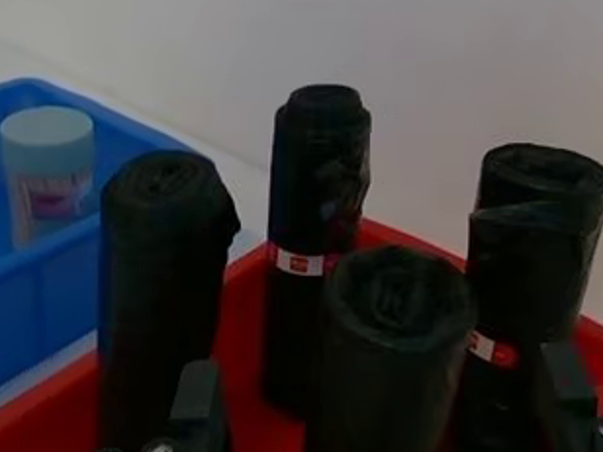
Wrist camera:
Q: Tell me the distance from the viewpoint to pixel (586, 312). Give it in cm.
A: 46.1 cm.
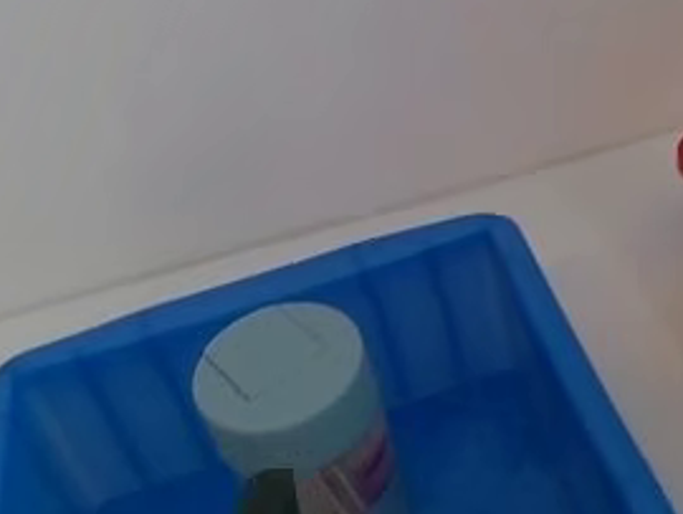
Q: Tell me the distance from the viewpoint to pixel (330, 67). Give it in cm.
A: 41.3 cm.
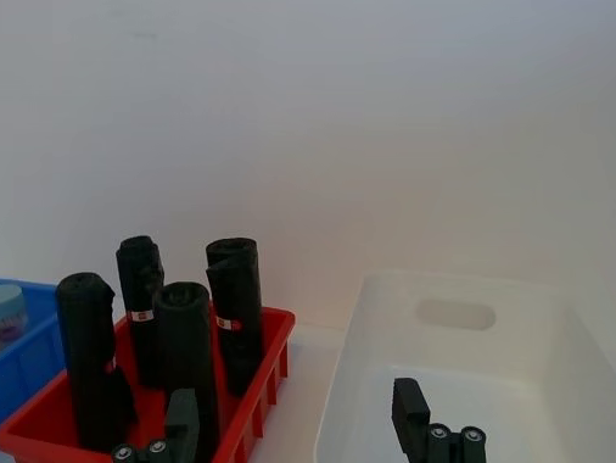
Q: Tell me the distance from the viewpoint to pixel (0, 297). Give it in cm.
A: 50.3 cm.
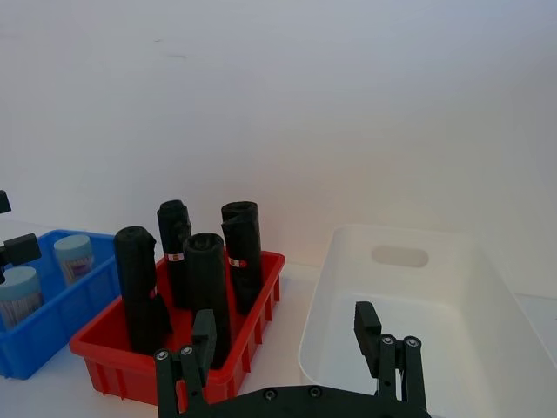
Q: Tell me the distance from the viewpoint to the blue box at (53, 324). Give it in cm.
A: 41.5 cm.
